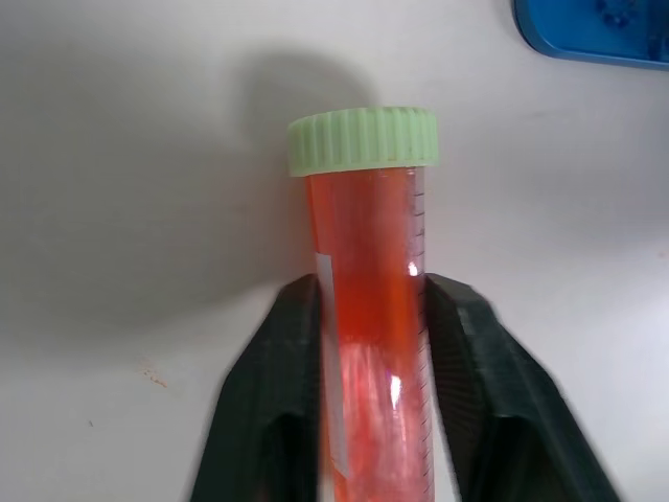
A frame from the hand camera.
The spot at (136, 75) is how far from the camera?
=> 0.090 m.
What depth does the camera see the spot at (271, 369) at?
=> 0.066 m.
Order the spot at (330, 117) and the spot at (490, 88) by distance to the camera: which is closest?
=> The spot at (330, 117).
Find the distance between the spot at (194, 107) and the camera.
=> 0.095 m.
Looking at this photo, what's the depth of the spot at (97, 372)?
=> 0.097 m.
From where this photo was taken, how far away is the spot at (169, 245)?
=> 0.098 m.
